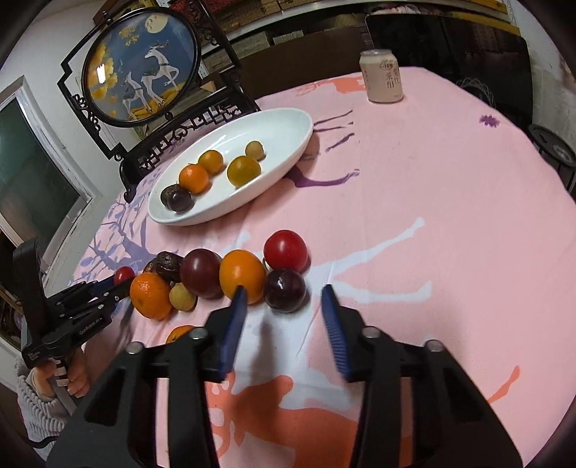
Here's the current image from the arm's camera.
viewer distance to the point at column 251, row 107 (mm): 416
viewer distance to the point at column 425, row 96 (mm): 264
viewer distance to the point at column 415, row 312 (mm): 111
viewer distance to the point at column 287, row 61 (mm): 850
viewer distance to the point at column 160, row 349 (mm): 69
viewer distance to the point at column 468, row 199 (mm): 135
